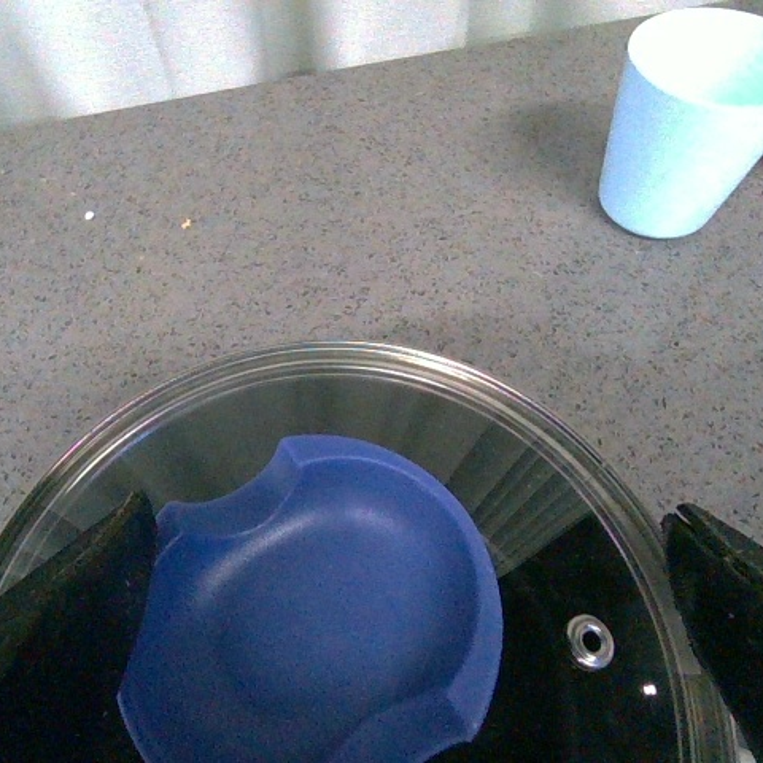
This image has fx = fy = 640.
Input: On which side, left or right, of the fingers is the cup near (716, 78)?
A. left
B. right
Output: B. right
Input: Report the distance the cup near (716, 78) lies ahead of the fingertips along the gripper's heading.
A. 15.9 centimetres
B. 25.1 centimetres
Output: B. 25.1 centimetres
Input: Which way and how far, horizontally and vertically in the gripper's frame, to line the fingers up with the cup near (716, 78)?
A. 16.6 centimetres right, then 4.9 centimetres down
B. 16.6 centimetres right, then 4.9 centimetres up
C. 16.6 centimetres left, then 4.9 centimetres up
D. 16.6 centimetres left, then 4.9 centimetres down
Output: B. 16.6 centimetres right, then 4.9 centimetres up
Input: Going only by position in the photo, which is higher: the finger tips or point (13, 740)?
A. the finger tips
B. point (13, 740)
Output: A. the finger tips
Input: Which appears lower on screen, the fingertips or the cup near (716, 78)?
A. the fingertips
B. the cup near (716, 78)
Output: A. the fingertips
